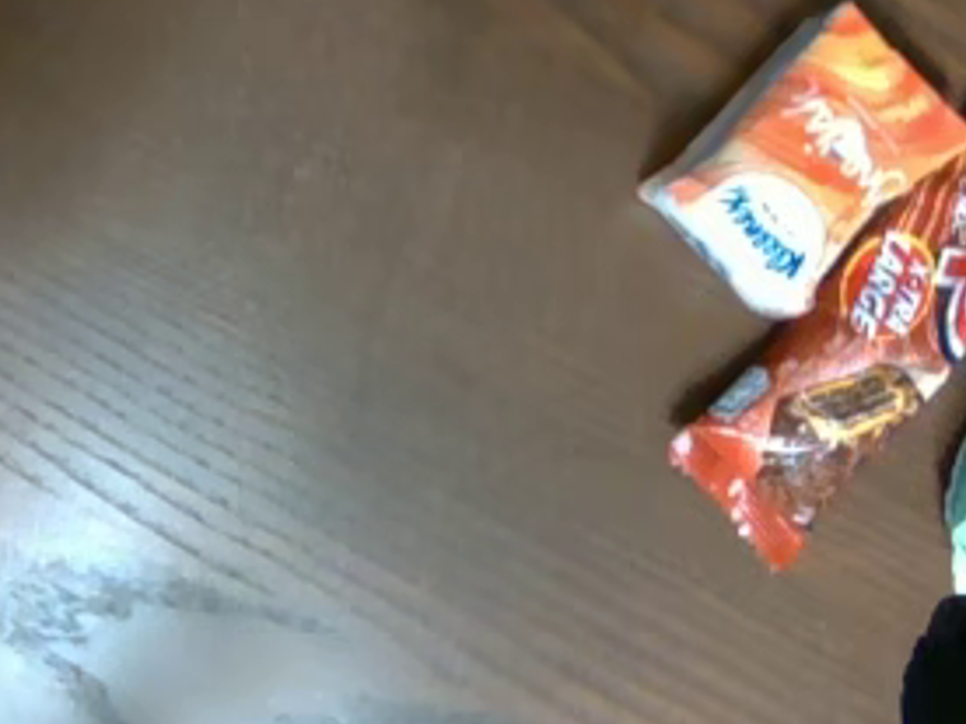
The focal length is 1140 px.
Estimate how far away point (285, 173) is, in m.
0.330
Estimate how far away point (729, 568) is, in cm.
33.7
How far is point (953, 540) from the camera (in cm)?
31.4
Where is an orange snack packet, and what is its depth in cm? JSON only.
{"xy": [834, 131], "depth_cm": 29.5}
